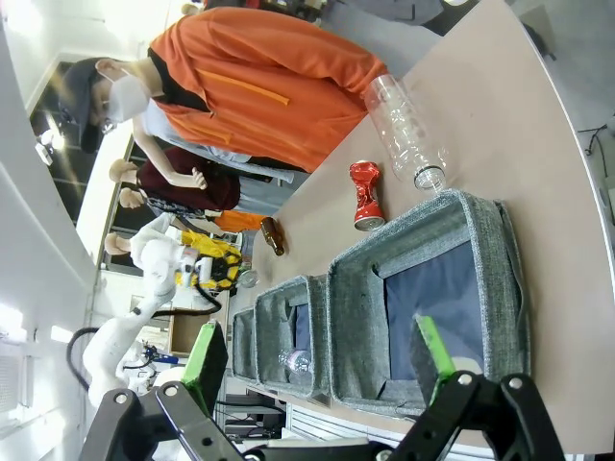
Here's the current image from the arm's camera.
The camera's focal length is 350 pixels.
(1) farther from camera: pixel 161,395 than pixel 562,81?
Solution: no
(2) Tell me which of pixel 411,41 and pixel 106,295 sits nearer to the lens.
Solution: pixel 411,41
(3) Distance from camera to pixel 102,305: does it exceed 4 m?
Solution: yes
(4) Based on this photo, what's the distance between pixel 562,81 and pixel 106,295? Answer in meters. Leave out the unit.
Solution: 5.99
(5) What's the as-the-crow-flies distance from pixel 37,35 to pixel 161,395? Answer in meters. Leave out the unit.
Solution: 5.11
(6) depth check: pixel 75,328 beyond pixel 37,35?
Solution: yes
